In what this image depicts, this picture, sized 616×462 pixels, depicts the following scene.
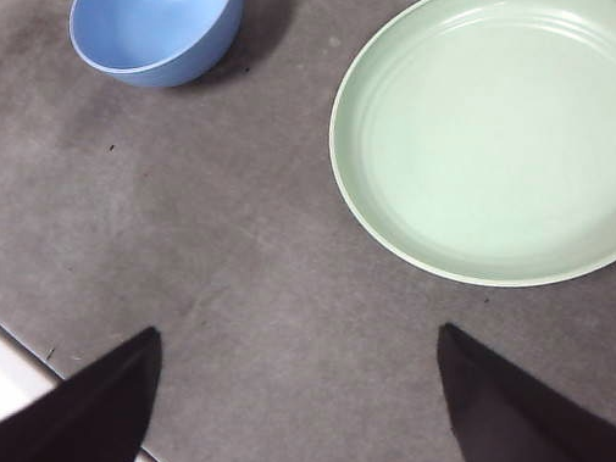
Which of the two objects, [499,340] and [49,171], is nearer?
[499,340]

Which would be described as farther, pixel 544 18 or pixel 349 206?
pixel 544 18

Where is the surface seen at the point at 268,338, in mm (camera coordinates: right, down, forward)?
(-24, 66, 339)

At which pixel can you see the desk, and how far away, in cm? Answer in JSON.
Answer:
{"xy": [242, 274], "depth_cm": 35.8}

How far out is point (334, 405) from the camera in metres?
0.315

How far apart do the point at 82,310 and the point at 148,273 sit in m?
0.054

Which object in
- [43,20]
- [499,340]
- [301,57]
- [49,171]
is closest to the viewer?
[499,340]

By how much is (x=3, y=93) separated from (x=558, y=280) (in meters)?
0.468

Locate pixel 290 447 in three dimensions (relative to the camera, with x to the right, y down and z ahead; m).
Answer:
(-0.010, 0.122, 0.314)

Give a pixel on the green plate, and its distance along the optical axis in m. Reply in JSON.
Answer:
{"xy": [508, 128], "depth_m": 0.338}

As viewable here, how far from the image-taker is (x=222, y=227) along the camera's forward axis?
374mm

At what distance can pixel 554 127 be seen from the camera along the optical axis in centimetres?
32.9

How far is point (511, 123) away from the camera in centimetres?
33.8

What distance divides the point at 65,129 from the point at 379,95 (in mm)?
261

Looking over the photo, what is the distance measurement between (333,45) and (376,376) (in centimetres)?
23.4

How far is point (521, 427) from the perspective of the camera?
0.086 meters

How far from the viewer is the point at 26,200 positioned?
1.417 feet

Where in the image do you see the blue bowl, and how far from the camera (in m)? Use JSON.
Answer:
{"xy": [157, 3], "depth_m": 0.441}

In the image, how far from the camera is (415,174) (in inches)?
13.59

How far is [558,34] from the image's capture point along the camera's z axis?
34.9 centimetres
